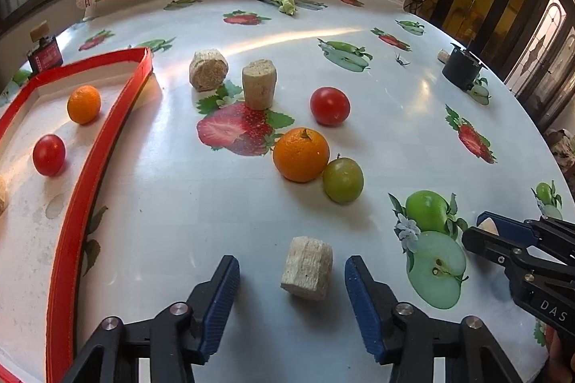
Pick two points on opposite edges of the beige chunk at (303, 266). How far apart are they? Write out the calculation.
Real span ≈ 2.2 cm
Edge pixels: (285, 262), (329, 273)
Span in the image = √((329 − 285)² + (273 − 262)²) = 45 px
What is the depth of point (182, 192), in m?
0.144
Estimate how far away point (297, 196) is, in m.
0.155
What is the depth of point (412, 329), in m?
0.064
